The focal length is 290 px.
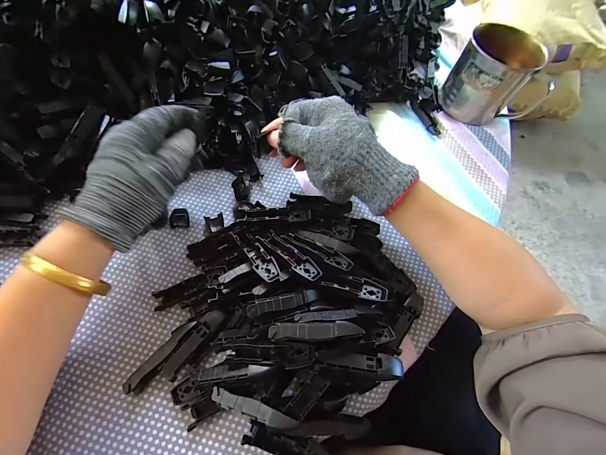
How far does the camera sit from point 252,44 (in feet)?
1.10

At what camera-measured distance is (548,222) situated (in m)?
1.34

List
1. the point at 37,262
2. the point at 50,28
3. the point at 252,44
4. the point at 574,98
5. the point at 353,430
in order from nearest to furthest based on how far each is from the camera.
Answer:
1. the point at 37,262
2. the point at 353,430
3. the point at 50,28
4. the point at 252,44
5. the point at 574,98

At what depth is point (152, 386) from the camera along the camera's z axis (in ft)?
0.77

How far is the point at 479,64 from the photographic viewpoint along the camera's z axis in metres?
0.36

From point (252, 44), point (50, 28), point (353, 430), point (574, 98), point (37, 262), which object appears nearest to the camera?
point (37, 262)

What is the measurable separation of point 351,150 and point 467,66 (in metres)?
0.26

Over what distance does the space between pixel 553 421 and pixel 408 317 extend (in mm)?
111

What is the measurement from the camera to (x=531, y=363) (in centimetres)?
22.6

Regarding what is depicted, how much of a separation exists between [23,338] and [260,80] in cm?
31.7

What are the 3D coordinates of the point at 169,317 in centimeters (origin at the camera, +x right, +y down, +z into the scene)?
(-12.1, 8.1, 26.1)

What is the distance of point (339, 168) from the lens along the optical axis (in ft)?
0.79

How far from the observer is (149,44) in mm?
294

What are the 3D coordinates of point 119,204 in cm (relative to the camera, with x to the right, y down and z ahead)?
(-12.8, -1.6, 19.9)

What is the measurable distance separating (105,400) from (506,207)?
168.3cm

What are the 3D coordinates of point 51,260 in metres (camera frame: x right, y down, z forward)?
(-0.166, 0.022, 0.189)

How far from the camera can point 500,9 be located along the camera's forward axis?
1.39 metres

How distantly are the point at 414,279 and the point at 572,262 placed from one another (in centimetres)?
142.5

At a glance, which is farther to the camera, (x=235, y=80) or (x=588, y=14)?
(x=588, y=14)

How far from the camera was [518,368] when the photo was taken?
0.23m

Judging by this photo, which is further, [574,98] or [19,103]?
[574,98]

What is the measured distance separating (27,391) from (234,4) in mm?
399

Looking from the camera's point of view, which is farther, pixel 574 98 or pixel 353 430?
pixel 574 98
